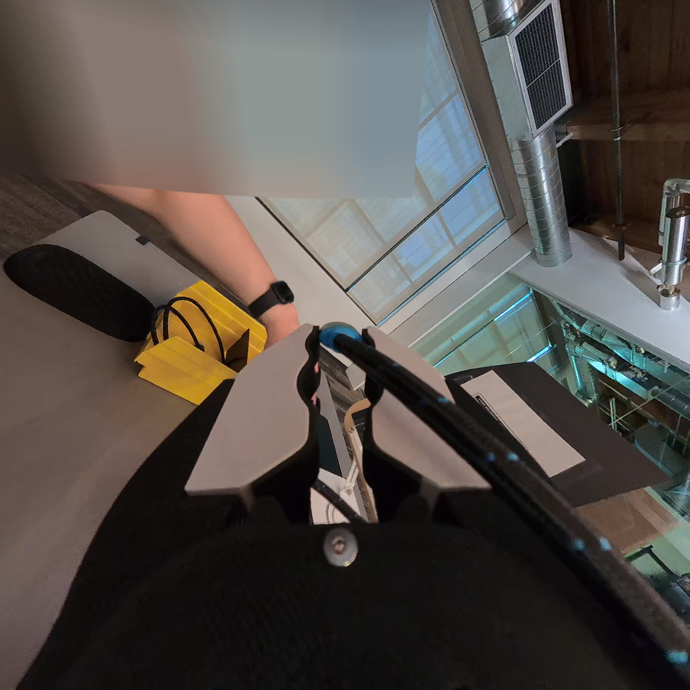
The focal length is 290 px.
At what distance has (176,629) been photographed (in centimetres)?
4.1

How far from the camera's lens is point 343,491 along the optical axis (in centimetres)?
63.6

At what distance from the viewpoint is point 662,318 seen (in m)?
2.331

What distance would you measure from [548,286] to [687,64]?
1.701 meters

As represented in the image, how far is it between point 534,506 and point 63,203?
2.501 meters

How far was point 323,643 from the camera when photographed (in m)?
0.040

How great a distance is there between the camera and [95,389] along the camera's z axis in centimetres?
37.1

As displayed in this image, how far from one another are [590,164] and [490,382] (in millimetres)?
3637

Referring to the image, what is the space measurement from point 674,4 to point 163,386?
3309mm

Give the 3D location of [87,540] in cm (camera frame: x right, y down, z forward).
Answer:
(-24.2, 18.4, 27.3)

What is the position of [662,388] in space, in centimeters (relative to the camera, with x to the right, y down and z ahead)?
(358.2, 49.3, 326.6)

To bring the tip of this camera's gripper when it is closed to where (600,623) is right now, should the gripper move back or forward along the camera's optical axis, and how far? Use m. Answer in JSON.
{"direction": "back", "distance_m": 0.101}

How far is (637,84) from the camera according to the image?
6.992ft

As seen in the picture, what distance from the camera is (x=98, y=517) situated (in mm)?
289

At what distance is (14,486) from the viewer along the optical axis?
0.257 m

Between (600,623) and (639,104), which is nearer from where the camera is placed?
(600,623)

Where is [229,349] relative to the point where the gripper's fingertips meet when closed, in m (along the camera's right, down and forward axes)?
(-0.258, 0.018, 0.503)

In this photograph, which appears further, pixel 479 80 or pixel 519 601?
pixel 479 80

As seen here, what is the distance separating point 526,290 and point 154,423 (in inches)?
196.81

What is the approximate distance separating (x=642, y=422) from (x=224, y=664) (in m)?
7.154

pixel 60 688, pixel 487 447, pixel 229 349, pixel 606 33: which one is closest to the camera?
pixel 60 688

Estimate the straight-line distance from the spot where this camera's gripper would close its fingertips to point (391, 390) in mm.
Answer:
66

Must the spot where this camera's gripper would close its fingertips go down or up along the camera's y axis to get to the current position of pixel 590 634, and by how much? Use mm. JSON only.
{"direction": "down", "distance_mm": 49}

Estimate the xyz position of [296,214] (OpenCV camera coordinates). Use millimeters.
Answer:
(-481, -1297, 2883)

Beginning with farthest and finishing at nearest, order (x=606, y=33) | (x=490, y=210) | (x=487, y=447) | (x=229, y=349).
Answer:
(x=490, y=210) → (x=606, y=33) → (x=229, y=349) → (x=487, y=447)

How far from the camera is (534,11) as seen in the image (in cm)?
171.5

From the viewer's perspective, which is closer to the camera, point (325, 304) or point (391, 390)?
point (391, 390)
